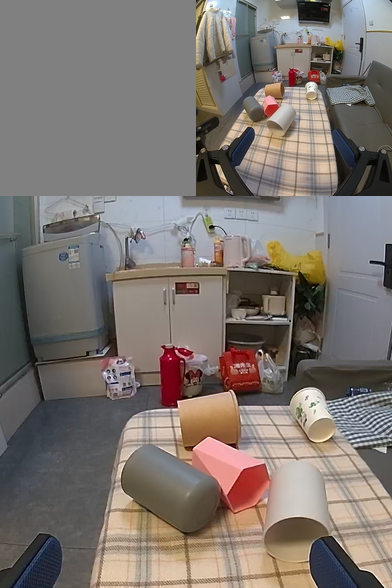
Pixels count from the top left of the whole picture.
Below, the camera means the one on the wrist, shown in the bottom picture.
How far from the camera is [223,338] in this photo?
6.612 ft

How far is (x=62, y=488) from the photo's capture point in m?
1.12

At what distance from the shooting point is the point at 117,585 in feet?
0.81

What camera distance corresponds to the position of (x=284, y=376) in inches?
85.70

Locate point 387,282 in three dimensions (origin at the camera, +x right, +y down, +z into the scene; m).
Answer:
(1.020, -0.644, 1.336)

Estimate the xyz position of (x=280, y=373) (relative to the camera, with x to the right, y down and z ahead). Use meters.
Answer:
(0.557, -0.135, 1.967)

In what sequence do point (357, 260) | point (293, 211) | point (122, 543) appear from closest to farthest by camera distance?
point (122, 543) < point (357, 260) < point (293, 211)

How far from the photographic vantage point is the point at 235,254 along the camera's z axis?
1922 millimetres

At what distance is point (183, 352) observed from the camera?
172.8cm

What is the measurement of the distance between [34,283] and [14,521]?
4.703ft

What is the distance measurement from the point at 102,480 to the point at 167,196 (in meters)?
2.03

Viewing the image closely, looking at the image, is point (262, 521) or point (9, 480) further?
point (9, 480)

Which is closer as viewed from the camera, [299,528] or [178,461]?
[299,528]

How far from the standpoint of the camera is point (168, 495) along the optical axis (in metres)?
0.30

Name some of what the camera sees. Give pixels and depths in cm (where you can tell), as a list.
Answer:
- grey cup [169,487]: 30.7 cm
- red thermos [172,375]: 173.7 cm
- white cup [296,517]
- pink faceted cup [232,473]: 33.4 cm
- brown paper cup [210,417]: 44.4 cm

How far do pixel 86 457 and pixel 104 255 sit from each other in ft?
4.81

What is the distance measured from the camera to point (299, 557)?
0.28 metres

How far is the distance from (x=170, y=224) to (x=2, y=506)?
209.8cm
